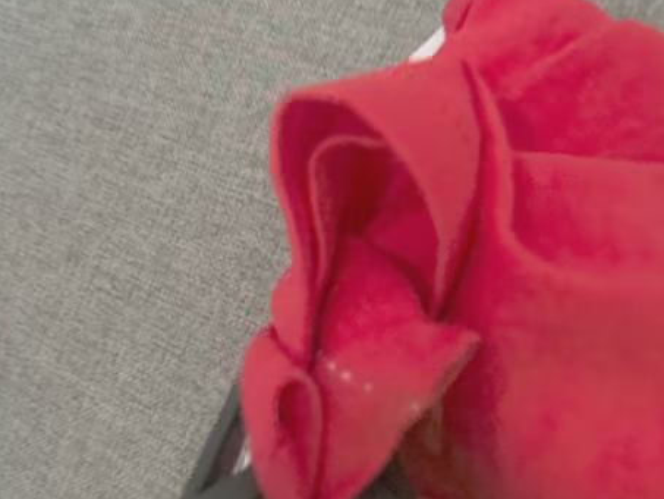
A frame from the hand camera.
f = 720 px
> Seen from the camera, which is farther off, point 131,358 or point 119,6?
Point 119,6, it's more distant.
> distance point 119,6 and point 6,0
Around 1.4 inches.
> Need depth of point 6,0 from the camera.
The depth is 7.3 inches.
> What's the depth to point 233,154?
It's 5.8 inches away.
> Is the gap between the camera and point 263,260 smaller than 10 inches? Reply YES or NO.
YES.
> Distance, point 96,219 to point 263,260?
They're about 1.6 inches apart.
